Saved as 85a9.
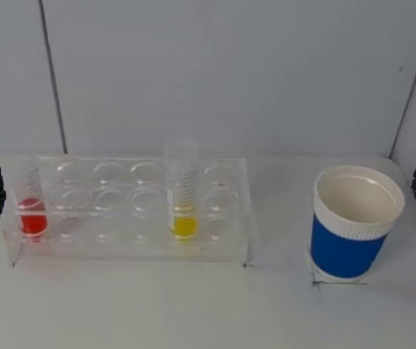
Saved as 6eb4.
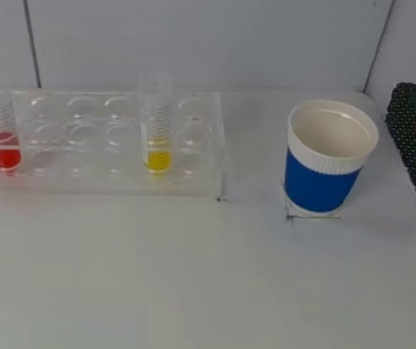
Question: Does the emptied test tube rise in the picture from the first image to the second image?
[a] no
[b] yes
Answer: [b]

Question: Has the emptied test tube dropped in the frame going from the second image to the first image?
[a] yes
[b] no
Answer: [a]

